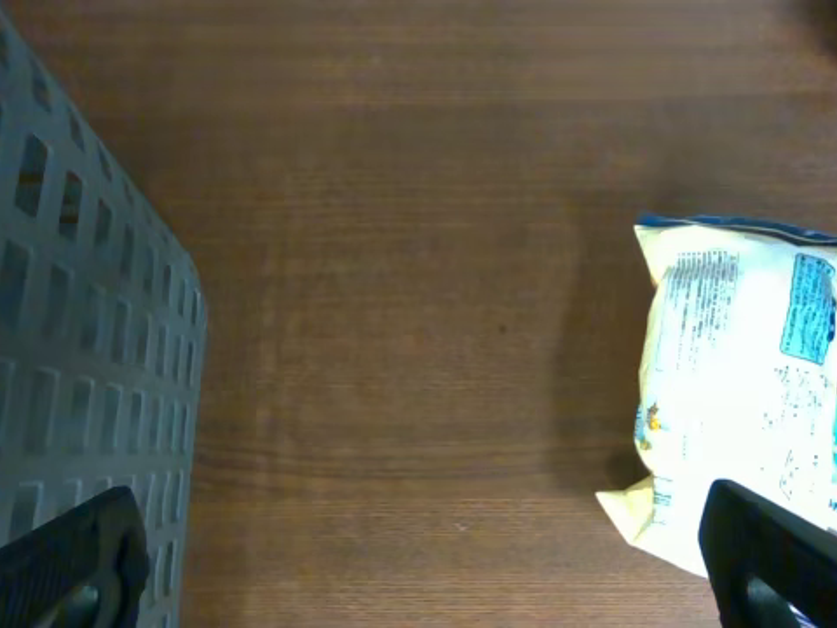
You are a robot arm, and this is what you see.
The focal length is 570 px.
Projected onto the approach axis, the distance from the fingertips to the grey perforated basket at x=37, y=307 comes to 95 millimeters.
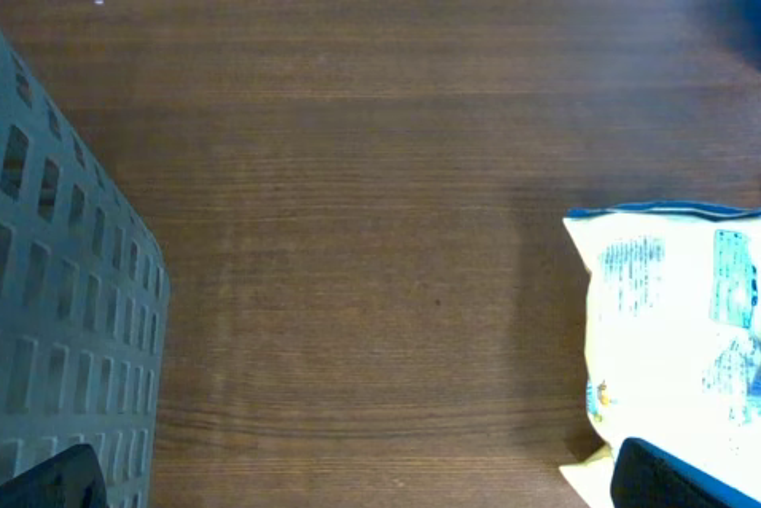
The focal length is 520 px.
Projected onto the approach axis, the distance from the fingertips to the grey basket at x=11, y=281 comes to 86 millimeters.
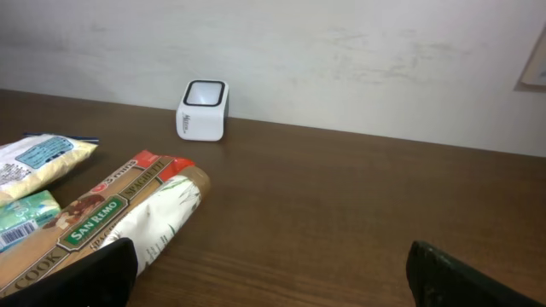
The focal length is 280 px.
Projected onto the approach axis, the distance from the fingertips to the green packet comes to 168 millimeters.
